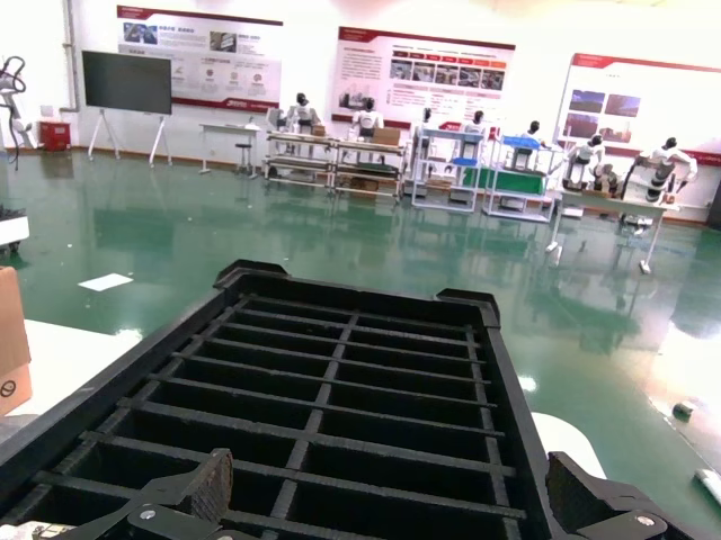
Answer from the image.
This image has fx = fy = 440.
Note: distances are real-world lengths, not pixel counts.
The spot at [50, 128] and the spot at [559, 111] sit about 6832 millimetres from each other.
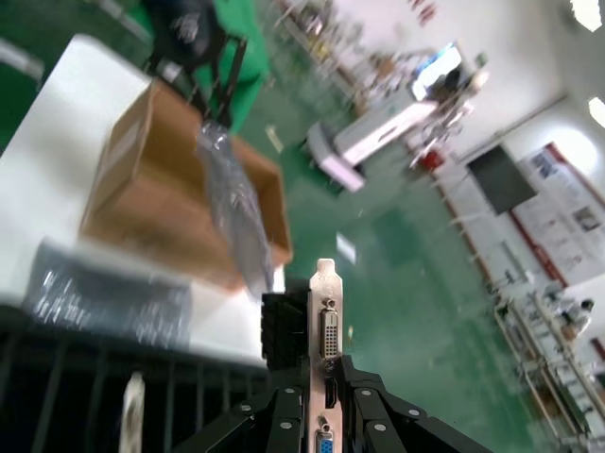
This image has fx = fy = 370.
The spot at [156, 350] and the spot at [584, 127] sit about 7756 millimetres from each other.
